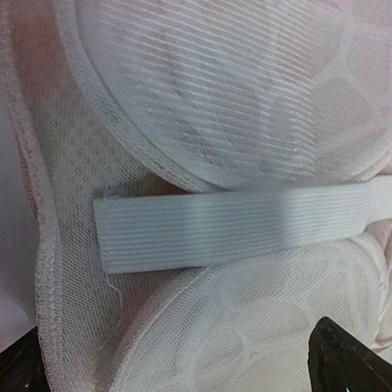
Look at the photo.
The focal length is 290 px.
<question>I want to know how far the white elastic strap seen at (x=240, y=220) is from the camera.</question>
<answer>10.3cm</answer>
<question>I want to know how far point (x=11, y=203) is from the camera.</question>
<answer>8.4cm</answer>
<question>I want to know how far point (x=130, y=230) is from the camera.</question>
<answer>9.2cm</answer>
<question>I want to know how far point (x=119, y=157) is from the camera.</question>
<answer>8.9cm</answer>
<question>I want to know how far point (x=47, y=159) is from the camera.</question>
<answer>8.2cm</answer>
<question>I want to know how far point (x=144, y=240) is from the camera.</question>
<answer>9.4cm</answer>
